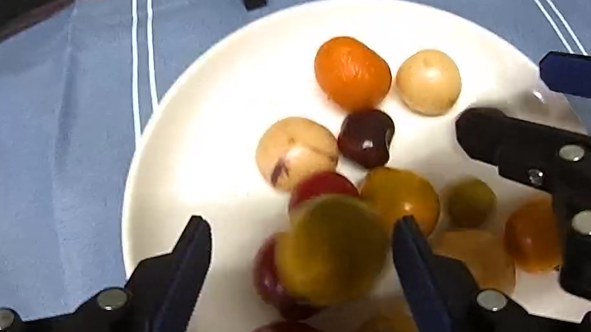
Is it left or right that the white plate near (194, 164) needs to move in order to be horizontally centred in the image?
A: left B: right

B: right

Keeping the white plate near (194, 164) where it is, which way must the small orange fruit near (352, 73) be moved to reach it, right or left?
A: right B: left

B: left

width of the small orange fruit near (352, 73) less than 20 mm?
A: Yes B: No

B: No

